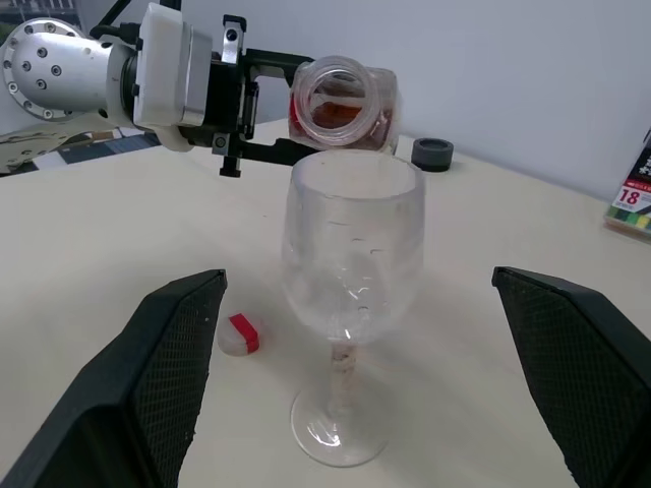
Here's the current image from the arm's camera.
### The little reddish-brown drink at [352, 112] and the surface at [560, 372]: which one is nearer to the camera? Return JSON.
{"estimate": "surface at [560, 372]"}

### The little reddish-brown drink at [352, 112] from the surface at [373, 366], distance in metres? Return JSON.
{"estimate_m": 0.186}

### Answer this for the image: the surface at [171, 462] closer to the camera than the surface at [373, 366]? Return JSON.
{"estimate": true}

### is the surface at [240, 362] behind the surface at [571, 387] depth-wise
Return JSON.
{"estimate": true}

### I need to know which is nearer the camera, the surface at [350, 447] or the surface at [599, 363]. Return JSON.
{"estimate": "surface at [599, 363]"}

